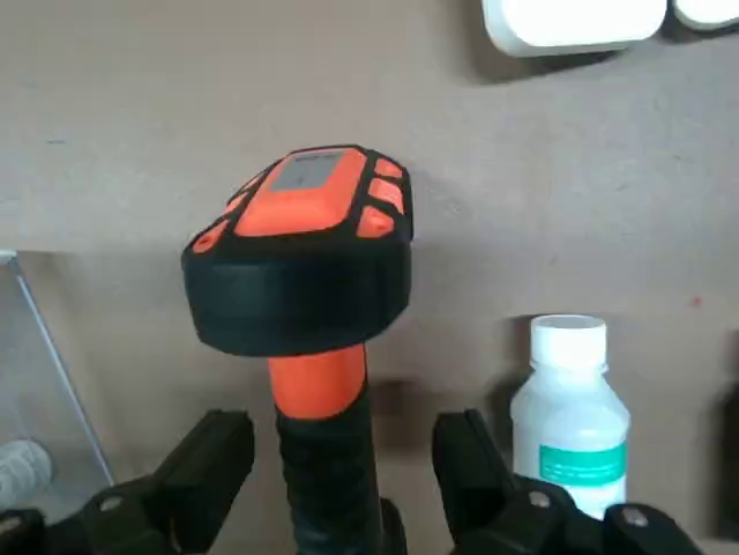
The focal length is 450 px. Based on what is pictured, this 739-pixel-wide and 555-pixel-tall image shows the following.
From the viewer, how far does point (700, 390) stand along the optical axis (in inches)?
8.01

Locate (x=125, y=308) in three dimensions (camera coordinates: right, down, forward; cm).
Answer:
(-12.3, 1.3, 22.0)

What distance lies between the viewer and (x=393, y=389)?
8.45 inches

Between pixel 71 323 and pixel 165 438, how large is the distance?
75 millimetres

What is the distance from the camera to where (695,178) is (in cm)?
19.1

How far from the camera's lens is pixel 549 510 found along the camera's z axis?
89mm

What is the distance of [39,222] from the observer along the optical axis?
217 mm

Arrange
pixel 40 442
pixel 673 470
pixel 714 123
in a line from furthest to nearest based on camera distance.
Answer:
pixel 40 442 → pixel 673 470 → pixel 714 123

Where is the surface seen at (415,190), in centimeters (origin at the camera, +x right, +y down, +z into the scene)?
(1.9, -4.1, 20.1)

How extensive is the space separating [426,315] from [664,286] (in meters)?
0.107

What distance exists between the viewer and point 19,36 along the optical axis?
20.6cm

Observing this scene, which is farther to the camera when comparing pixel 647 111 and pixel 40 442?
pixel 40 442

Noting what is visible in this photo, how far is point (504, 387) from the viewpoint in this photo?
0.210 meters

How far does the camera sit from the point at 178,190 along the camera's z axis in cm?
21.0

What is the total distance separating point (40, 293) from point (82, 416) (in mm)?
67

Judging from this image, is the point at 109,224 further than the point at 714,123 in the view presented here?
Yes

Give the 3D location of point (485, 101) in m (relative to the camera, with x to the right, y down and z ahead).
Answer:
(0.049, -0.079, 0.193)

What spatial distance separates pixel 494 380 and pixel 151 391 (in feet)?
0.558

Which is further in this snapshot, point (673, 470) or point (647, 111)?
point (673, 470)

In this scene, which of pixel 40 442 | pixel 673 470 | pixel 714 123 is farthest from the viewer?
pixel 40 442

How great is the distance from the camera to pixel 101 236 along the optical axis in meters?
0.216

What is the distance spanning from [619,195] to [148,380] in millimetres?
240

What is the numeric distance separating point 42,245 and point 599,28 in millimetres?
265
